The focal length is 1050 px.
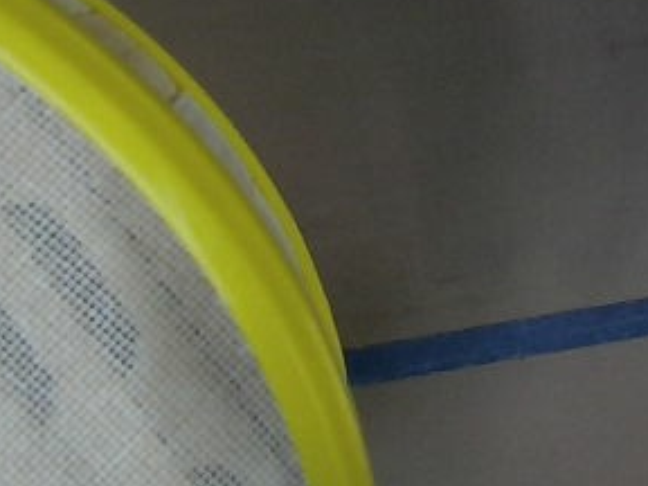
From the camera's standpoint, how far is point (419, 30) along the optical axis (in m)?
0.250

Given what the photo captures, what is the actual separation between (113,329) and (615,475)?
17.2cm

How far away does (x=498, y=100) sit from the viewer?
0.838 feet

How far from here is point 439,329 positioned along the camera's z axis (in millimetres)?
265

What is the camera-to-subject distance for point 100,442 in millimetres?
157

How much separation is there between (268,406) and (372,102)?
0.390 feet

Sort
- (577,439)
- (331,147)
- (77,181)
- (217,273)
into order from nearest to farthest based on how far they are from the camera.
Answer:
1. (217,273)
2. (77,181)
3. (331,147)
4. (577,439)

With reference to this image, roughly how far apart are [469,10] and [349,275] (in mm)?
70

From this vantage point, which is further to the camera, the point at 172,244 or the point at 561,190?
the point at 561,190

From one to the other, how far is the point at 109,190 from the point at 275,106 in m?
0.113

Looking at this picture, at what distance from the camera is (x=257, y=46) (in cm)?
24.7

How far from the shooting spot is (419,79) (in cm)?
25.2

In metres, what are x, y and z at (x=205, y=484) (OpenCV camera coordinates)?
(-0.018, 0.036, 0.157)

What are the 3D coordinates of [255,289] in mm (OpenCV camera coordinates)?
(-8, 5, 120)

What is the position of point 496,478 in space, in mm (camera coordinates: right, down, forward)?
(44, 60, 275)

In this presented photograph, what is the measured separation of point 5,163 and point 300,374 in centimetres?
5.2

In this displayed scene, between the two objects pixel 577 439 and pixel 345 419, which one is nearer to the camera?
pixel 345 419

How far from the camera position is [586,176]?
0.261 meters

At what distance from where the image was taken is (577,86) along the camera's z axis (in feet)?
0.843

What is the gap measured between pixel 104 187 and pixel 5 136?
15mm

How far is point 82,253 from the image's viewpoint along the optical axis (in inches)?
5.77

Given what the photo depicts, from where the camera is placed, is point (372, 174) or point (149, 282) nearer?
point (149, 282)

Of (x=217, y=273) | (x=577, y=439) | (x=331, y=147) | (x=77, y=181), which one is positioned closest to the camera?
(x=217, y=273)
